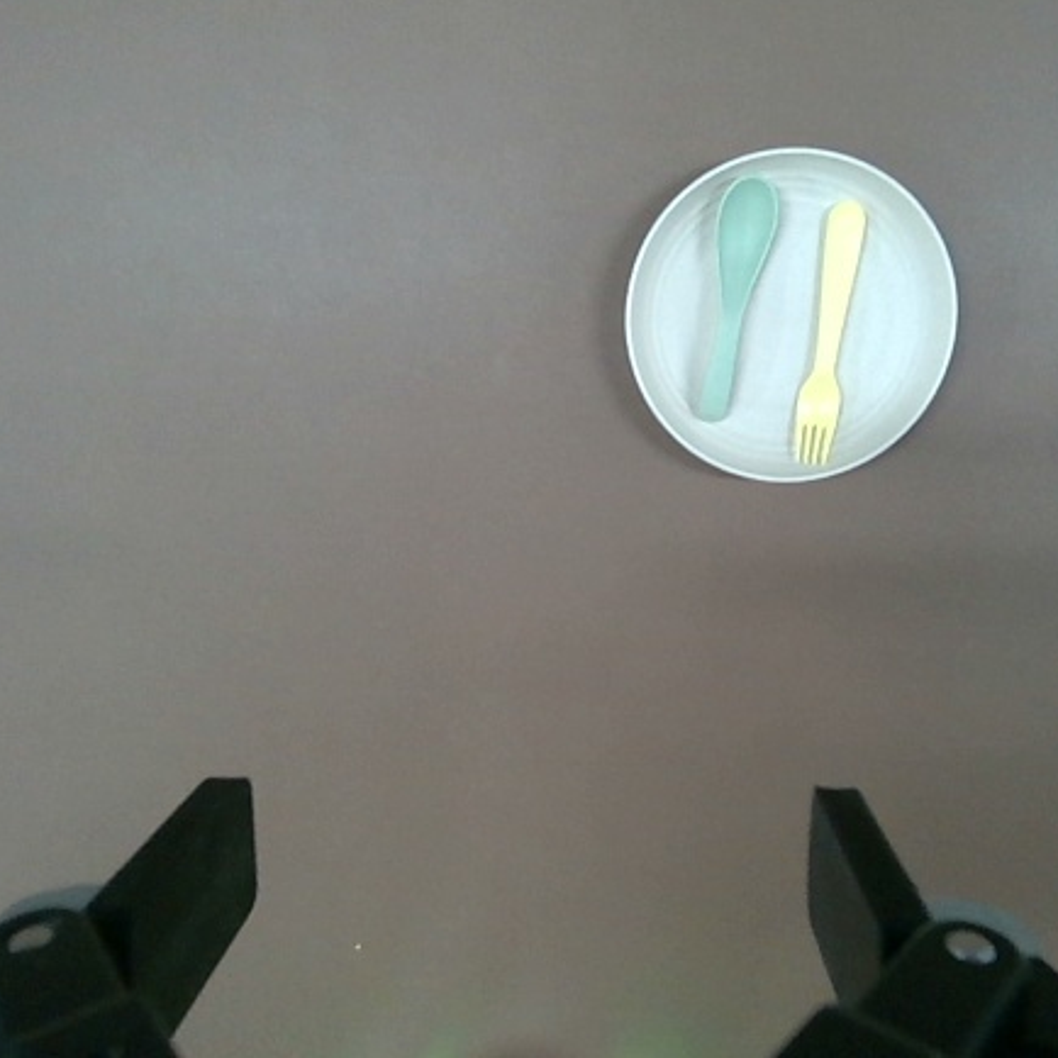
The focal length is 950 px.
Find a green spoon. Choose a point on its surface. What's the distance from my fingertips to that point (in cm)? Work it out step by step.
Where the fingertips would meet: pixel (533, 840), depth: about 16.4 cm
Green spoon: pixel (749, 205), depth: about 56.7 cm
Ahead = object depth - fingertip depth = 56.7 - 16.4 = 40.3 cm
Right of the fingertips: about 10.5 cm
Down from the fingertips: about -22.9 cm
Straight-line distance = sqrt(ahead^2 + right^2 + down^2) = sqrt(40.3^2 + 10.5^2 + (-22.9)^2) = 47.5 cm
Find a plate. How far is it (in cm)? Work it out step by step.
Location: (903, 320)
Opposite edges: (792, 149), (792, 481)
Size in pixels = 481 - 149 = 332 px
True size: about 20.3 cm
Distance = focal length * true size / size in pixels = 950 * 20.3 / 332 = 58.1 cm
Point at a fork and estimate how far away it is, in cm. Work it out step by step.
Location: (820, 398)
Opposite edges: (808, 464), (852, 200)
Size in pixels = sqrt((852 - 808)^2 + (464 - 200)^2) = 268 px
True size: about 16.4 cm
Distance = focal length * true size / size in pixels = 950 * 16.4 / 268 = 58.1 cm
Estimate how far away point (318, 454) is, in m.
0.615
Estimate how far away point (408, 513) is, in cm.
62.1
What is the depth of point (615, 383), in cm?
60.4
